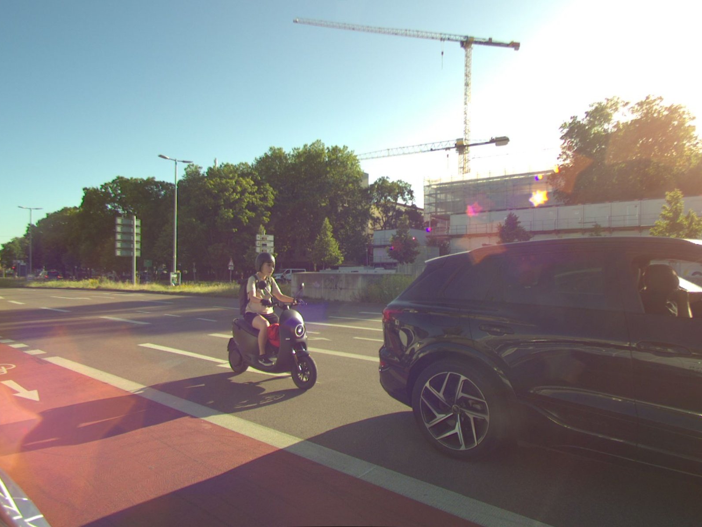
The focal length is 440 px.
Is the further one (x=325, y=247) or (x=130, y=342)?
(x=325, y=247)

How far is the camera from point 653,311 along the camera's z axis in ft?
8.92

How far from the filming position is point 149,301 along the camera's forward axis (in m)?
20.8

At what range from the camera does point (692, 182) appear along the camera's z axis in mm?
46692

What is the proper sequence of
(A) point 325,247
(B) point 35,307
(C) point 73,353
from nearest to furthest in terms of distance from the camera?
(C) point 73,353, (B) point 35,307, (A) point 325,247

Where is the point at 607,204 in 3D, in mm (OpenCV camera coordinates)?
(25544, -5704, 44104)

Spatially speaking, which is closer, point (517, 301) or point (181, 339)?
point (517, 301)

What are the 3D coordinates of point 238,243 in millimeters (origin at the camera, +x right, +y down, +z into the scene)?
(-16127, -2843, 62009)

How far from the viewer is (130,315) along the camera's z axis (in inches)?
574

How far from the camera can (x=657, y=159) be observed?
50.3m

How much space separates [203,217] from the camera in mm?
73601

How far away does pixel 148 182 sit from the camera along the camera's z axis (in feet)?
246

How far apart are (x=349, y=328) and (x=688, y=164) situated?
57.5m

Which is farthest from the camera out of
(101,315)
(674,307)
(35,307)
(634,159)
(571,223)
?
(634,159)

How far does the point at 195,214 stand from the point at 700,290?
6545 centimetres

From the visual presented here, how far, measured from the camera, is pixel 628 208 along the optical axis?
42914 mm

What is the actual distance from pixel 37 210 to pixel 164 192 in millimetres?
28226

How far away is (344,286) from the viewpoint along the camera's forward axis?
16915 millimetres

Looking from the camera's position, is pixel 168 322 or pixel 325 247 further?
pixel 325 247

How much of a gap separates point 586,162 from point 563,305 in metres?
57.9

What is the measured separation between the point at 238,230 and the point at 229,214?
1645 centimetres

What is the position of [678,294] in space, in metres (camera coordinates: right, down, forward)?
(2.46, 0.23, 3.33)

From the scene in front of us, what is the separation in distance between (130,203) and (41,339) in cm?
7217
